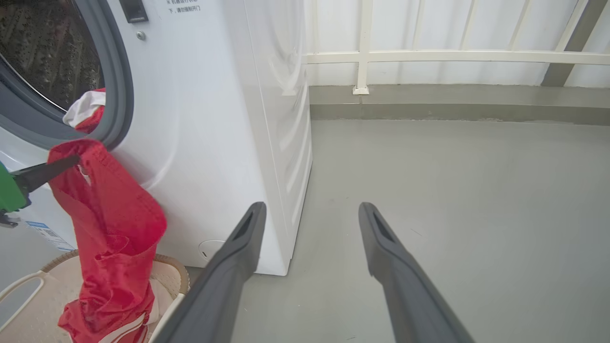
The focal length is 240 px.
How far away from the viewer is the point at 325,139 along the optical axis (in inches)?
35.77

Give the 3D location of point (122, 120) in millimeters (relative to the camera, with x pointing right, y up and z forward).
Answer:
(-228, 84, 287)

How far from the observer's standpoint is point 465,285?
1.447 feet

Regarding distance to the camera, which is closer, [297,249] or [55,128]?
[55,128]

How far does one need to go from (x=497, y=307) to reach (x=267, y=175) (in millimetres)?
470

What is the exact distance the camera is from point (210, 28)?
195mm

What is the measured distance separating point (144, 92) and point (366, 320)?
1.541ft

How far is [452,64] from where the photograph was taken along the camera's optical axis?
3.393ft

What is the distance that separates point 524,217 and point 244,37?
2.342 ft

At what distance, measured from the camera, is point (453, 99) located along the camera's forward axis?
3.106 ft

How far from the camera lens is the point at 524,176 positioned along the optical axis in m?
0.665

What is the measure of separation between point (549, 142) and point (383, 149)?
58.8cm

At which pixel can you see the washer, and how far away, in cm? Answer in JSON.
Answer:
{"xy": [214, 119], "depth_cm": 25.1}

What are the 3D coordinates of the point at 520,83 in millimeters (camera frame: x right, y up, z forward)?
(999, 487, 1044)

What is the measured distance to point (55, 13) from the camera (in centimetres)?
46.6

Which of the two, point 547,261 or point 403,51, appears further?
point 403,51

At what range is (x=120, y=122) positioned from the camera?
0.948 ft

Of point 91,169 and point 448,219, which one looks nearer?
point 91,169
